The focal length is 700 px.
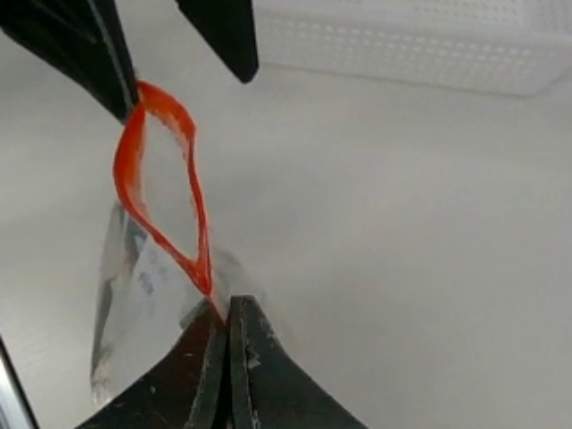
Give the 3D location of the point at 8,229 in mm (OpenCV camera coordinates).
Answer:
(-211, 12, 521)

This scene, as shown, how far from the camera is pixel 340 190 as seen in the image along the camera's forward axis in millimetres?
567

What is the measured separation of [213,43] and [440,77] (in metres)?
0.301

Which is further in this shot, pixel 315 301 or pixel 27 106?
pixel 27 106

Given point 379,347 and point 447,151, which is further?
point 447,151

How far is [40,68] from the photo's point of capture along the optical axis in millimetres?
610

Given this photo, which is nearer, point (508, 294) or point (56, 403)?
point (56, 403)

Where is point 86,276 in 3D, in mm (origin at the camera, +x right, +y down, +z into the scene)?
(-146, 45, 505)

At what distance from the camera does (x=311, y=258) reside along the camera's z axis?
1.741 ft

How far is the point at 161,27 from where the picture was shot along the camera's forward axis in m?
0.648

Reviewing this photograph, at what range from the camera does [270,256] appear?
529 mm

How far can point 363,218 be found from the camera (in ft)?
1.816

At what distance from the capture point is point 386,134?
600 mm

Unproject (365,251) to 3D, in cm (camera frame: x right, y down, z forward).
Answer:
(6.0, 2.8, 53.8)

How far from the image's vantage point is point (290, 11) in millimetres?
532

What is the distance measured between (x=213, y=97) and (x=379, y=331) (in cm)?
24.9

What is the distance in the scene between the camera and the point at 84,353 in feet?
1.555

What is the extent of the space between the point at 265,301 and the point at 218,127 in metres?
0.165

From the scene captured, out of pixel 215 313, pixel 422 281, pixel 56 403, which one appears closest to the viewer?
pixel 215 313

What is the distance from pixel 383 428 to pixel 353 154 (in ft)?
0.742

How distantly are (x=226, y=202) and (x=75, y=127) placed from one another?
5.75 inches

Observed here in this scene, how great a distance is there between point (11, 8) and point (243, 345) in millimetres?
252

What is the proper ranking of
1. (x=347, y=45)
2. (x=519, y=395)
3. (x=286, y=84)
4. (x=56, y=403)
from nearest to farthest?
(x=56, y=403) < (x=519, y=395) < (x=347, y=45) < (x=286, y=84)
